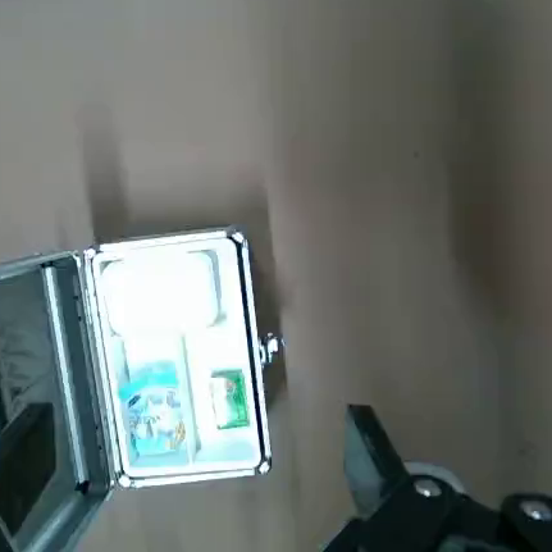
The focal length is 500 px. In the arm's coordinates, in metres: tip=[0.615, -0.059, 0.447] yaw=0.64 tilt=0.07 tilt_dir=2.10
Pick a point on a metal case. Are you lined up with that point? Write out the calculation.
Metal case: at (28, 331)
Going straight down, the gripper lands at: (224, 281)
Offset right in the picture ≈ -0.172 m
Offset up in the picture ≈ -0.035 m
Picture right, in the arm's axes = (cos(yaw), sin(yaw)) = (cos(0.64), sin(0.64)) = (0.802, 0.597)
Picture up, in the arm's axes = (-sin(yaw), cos(yaw)) = (-0.597, 0.802)
Move = offset right × picture right + offset up × picture up = -0.172 × (0.802, 0.597) + (-0.035) × (-0.597, 0.802) = (-0.117, -0.131) m
Goal = tip + move = (0.615, -0.059) + (-0.117, -0.131) = (0.498, -0.190) m
Length of the move = √((-0.117)² + (-0.131)²) = 0.176 m
Lined up (within 0.02 m)? 0.176 ≥ 0.02, so no
